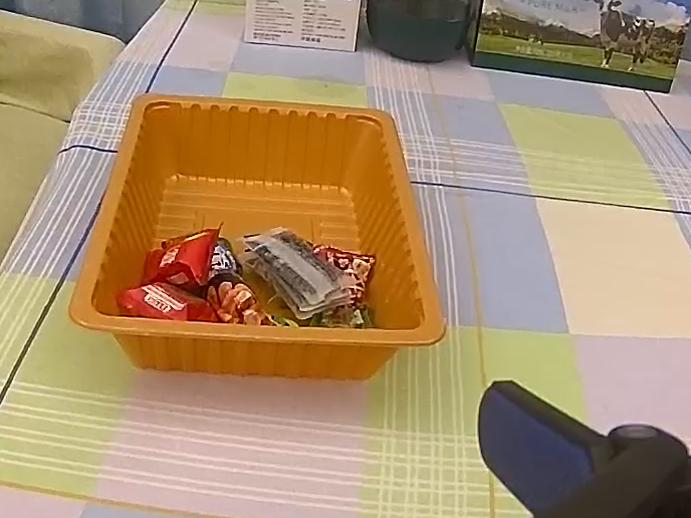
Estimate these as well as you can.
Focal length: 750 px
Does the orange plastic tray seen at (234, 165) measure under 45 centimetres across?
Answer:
Yes
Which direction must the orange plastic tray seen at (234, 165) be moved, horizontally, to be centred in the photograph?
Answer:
right
